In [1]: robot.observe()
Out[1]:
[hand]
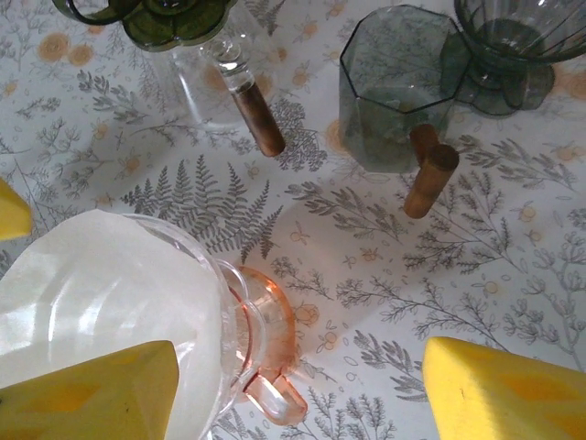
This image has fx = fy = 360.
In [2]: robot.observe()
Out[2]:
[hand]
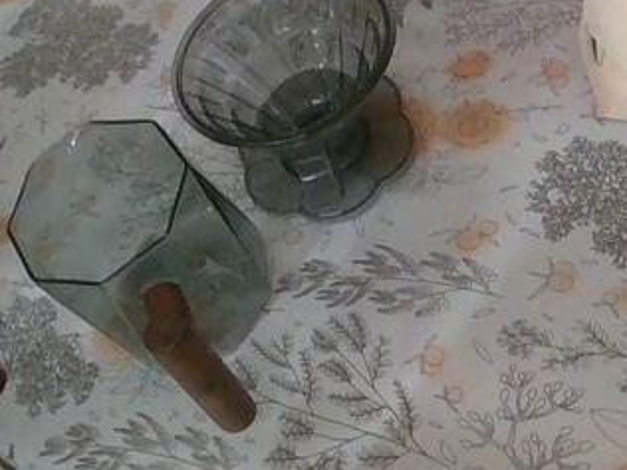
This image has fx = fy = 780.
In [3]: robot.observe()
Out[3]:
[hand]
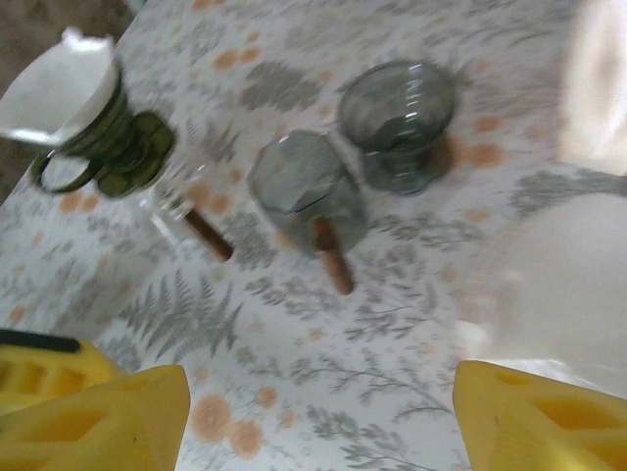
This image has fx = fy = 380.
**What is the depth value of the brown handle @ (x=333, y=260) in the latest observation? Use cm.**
I'd estimate 29.0 cm.

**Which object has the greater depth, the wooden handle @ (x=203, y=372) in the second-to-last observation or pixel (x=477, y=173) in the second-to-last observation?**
It's pixel (x=477, y=173) in the second-to-last observation.

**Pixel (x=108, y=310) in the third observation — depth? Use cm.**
The depth is 44.0 cm.

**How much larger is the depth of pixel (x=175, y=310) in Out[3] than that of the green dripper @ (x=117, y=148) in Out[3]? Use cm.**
by 8.7 cm

